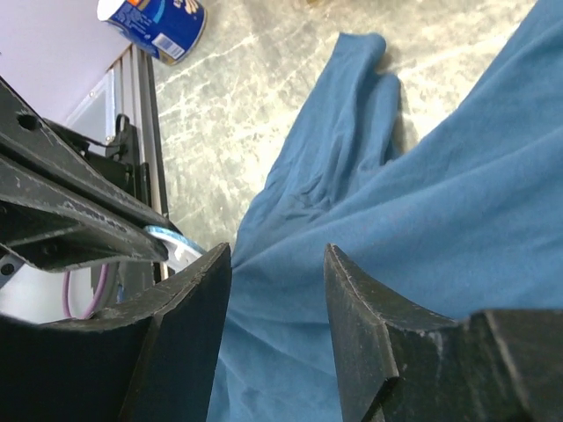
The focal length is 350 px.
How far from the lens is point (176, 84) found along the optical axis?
1.610 ft

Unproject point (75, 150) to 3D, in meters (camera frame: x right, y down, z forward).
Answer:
(-0.102, -0.028, 0.164)

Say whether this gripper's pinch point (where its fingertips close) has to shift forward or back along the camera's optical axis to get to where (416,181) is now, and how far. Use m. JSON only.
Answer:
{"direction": "forward", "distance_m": 0.084}

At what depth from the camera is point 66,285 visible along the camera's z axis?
1.605 ft

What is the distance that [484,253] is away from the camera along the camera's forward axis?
201 mm

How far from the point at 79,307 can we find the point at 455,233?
478mm

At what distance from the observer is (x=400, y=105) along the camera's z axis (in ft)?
0.899

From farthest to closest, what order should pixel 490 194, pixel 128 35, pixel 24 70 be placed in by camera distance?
pixel 24 70 > pixel 128 35 > pixel 490 194

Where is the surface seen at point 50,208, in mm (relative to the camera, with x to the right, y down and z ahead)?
(-99, 0, 143)

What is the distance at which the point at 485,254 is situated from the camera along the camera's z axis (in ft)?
0.660

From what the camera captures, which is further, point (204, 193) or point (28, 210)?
point (204, 193)

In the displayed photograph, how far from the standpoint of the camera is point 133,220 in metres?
0.154

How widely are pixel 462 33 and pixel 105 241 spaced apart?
0.283 meters

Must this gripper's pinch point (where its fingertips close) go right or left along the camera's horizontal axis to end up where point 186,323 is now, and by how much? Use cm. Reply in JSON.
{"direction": "left", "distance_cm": 2.1}

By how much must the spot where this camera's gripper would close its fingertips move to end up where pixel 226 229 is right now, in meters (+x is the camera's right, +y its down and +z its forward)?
(-0.057, 0.001, 0.200)

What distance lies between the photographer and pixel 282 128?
34.3cm

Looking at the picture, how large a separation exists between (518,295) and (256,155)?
0.252 m

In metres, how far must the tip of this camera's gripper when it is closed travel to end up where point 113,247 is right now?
0.080

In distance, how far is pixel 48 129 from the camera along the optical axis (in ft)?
0.511

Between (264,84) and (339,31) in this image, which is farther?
(264,84)

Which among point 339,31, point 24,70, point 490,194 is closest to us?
point 490,194

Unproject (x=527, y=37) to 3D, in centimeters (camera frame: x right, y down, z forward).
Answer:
(16.1, -11.6, 23.0)

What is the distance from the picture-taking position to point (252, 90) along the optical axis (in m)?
0.388

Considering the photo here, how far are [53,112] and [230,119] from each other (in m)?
0.515

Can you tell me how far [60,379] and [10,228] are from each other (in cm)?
15.7

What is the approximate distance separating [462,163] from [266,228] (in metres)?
0.160

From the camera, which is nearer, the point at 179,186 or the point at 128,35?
the point at 179,186
